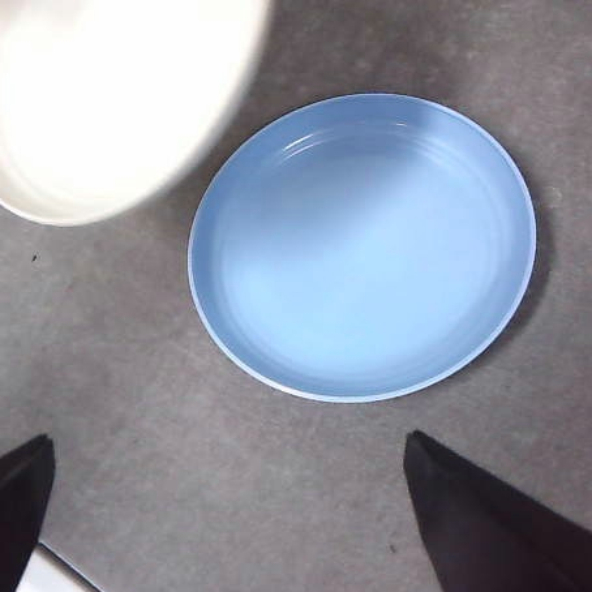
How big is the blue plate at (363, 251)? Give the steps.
Real span ≈ 19.7 cm
Edges: (189, 247), (533, 247)
Span in pixels = 533 - 189 = 344 px
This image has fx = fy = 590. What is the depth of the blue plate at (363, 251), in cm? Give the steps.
Distance = focal length · real span / span in pixels = 590 · 19.7 / 344 = 33.8 cm
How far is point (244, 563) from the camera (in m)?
0.323
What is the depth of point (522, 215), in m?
0.326
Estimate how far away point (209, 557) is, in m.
0.329
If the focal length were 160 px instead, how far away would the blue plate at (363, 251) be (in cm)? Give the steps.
Distance = focal length · real span / span in pixels = 160 · 19.7 / 344 = 9.2 cm
